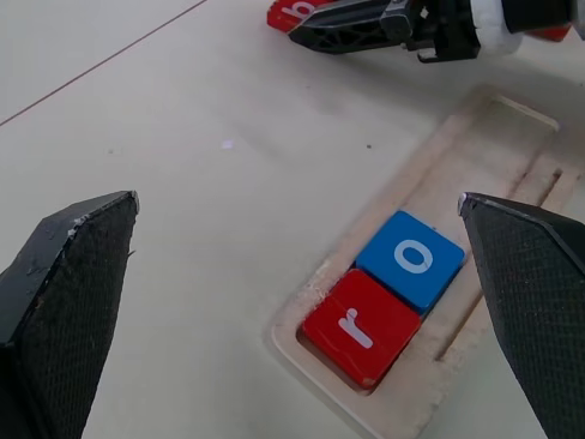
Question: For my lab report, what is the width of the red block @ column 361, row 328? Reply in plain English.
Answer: Maybe 31mm.

